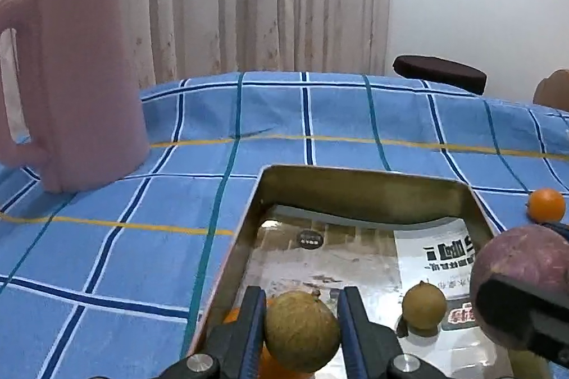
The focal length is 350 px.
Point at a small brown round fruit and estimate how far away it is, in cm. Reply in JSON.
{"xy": [299, 327], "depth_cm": 10.3}
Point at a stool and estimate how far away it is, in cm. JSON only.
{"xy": [408, 65], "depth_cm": 191.9}
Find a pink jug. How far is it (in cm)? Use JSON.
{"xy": [77, 86], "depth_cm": 25.3}
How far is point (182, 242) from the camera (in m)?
0.237
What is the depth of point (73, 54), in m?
0.236
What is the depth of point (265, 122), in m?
0.385
